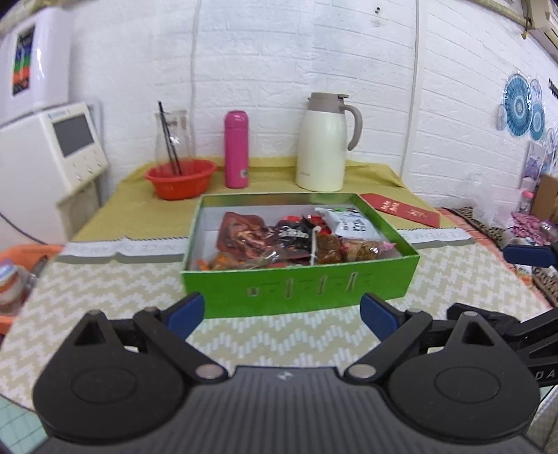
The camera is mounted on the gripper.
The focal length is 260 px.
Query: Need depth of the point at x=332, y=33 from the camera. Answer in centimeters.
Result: 58 centimeters
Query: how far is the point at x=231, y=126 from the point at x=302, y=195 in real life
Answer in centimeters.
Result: 29 centimeters
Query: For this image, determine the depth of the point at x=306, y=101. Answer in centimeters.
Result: 68 centimeters
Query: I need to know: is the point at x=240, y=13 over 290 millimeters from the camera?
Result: Yep
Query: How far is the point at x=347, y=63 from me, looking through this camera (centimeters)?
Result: 63 centimeters
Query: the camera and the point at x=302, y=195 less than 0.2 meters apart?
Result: Nope
